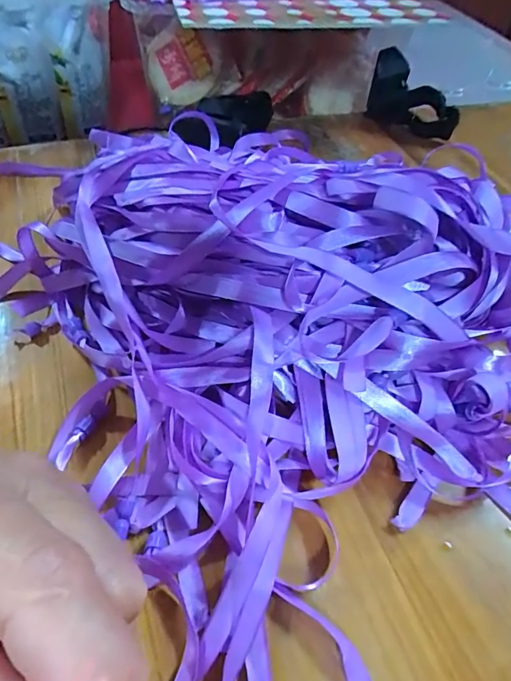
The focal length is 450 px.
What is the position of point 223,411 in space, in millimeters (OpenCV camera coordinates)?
(-15, 33, 213)

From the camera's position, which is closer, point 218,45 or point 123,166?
point 123,166

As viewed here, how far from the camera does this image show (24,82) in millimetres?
426

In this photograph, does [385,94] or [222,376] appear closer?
[222,376]

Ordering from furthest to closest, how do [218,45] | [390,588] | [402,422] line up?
[218,45]
[402,422]
[390,588]

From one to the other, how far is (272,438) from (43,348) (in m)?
0.152

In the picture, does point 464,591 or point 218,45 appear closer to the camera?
point 464,591

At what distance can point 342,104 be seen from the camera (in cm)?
50.7

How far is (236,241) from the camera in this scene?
0.767ft

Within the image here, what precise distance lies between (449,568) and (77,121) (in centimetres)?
48.9

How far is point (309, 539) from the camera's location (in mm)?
207

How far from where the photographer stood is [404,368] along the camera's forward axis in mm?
214

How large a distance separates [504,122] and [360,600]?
541 mm

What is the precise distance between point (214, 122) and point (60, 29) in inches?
6.74

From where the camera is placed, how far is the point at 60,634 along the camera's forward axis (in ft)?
0.260

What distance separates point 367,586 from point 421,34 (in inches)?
31.62

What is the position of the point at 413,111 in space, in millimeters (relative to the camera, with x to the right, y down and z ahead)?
(167, -243, 480)

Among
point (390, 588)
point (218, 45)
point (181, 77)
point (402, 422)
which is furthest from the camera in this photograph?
point (181, 77)

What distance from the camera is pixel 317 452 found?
0.217 m

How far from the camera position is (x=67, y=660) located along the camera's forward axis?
78 mm

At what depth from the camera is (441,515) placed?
217 millimetres

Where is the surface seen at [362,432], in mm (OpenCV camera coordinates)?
(51, 44, 215)

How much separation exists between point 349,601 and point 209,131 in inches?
14.00
